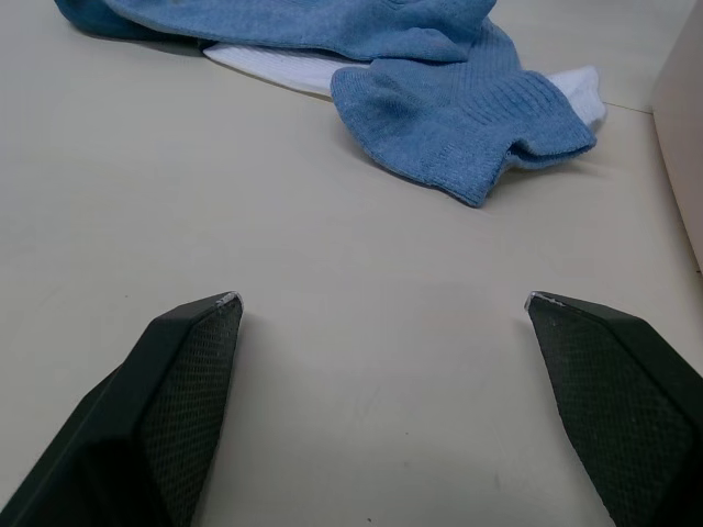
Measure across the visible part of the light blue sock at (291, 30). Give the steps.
Physical size ≈ 17.6 cm
Opposite edges: (160, 30), (478, 30)
Size in the image = 478 - 160 = 318 px
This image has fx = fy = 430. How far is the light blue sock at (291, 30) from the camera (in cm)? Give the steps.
Depth = focal length · physical size / size in the image = 430 · 17.6 / 318 = 23.8 cm
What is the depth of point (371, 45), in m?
0.232
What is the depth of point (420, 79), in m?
0.201
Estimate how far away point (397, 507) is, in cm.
8.0
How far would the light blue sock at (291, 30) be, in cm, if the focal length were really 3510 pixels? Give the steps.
Depth = focal length · physical size / size in the image = 3510 · 17.6 / 318 = 194.3 cm
